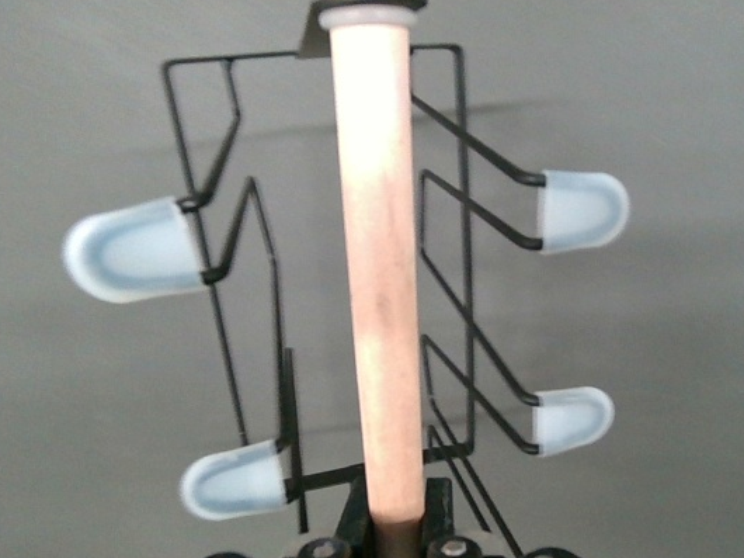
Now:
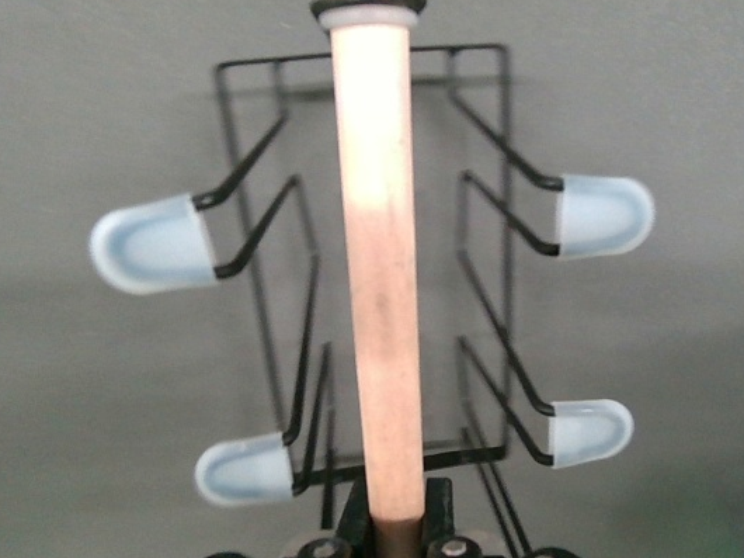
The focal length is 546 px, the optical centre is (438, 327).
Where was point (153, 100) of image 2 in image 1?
hidden
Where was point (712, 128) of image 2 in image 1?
out of view
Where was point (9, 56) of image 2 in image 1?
[479, 191]
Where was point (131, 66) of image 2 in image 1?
hidden
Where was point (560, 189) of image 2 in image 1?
moved
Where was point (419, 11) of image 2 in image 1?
on the gripper
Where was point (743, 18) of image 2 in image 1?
out of view
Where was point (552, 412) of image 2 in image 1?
moved
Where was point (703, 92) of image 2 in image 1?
out of view
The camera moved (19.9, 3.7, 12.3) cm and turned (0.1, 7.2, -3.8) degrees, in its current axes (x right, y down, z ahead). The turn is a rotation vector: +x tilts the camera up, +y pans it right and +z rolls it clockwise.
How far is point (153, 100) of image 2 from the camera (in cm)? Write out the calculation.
Match in image 1: hidden, so can't triangulate
Estimated depth ≈ 28.0 cm
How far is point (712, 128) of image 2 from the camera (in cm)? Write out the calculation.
Match in image 1: out of view, so can't triangulate
Estimated depth ≈ 31.4 cm
